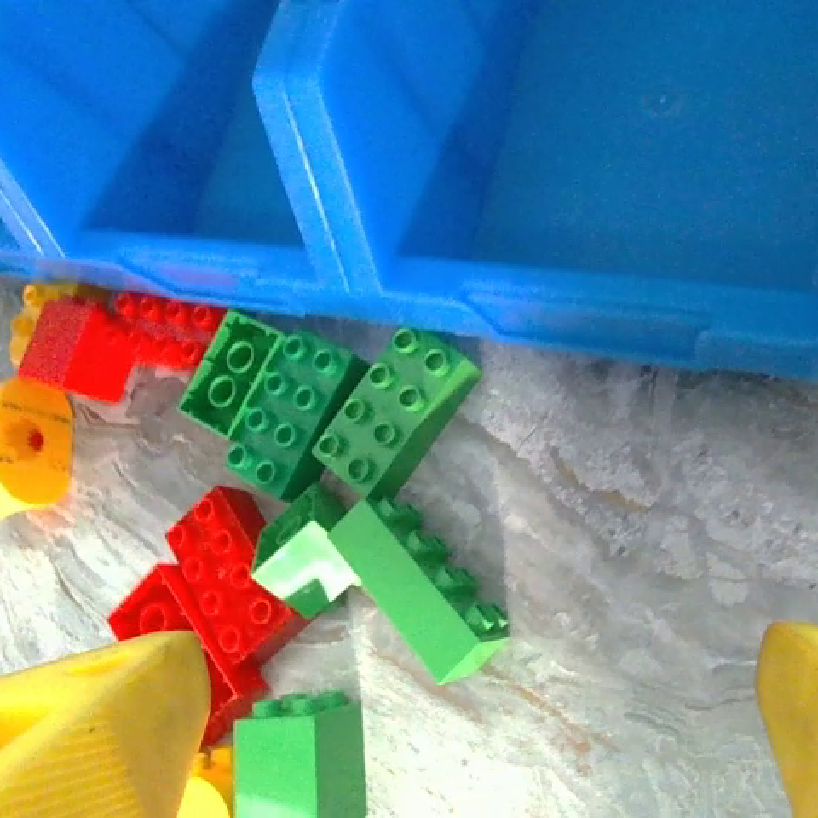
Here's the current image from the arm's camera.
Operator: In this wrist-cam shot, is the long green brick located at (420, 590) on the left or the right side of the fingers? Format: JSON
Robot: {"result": "left"}
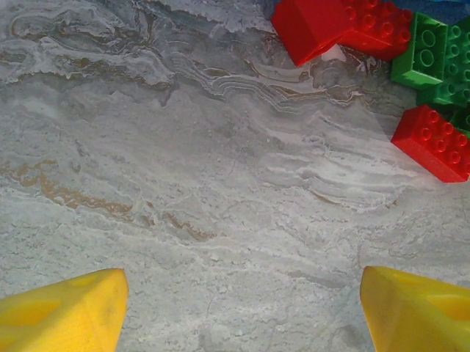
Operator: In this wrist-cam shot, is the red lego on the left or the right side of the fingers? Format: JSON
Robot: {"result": "right"}
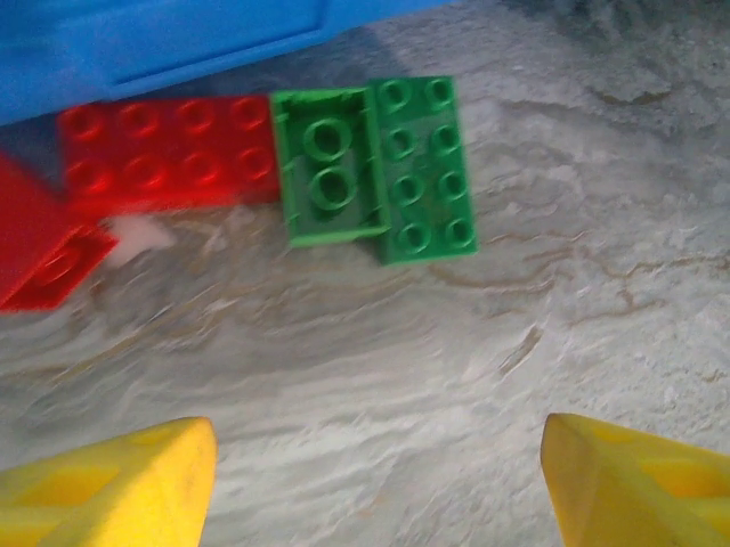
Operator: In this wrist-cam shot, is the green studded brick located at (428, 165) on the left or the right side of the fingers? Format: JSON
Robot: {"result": "right"}
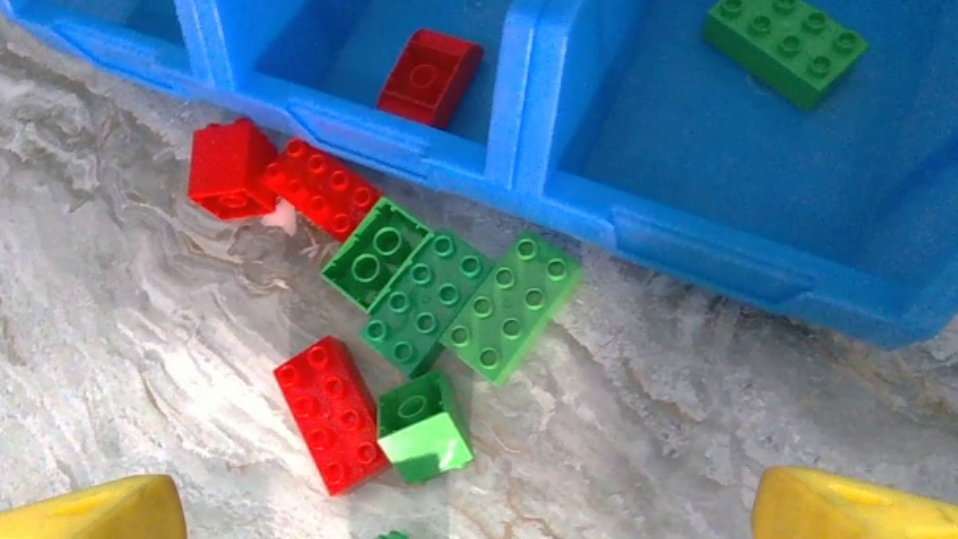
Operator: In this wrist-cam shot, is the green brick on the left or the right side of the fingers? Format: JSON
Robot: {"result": "right"}
